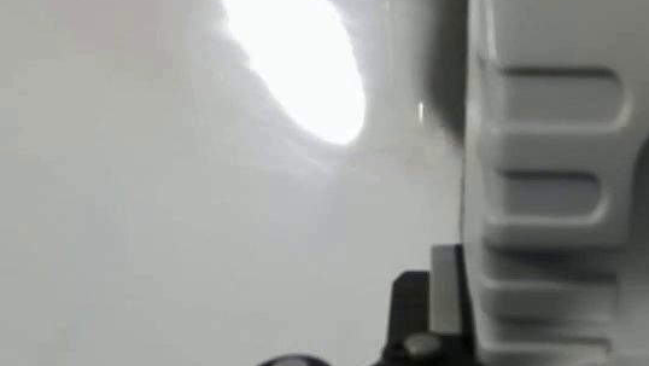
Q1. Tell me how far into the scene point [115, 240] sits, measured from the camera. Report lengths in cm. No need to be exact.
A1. Point [115, 240] sits about 24 centimetres away.

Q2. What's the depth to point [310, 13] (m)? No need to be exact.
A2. About 0.18 metres from the camera.

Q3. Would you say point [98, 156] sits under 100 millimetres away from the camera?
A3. no

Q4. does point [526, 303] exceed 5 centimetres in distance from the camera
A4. yes

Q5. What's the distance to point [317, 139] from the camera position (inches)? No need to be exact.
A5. 8 inches.

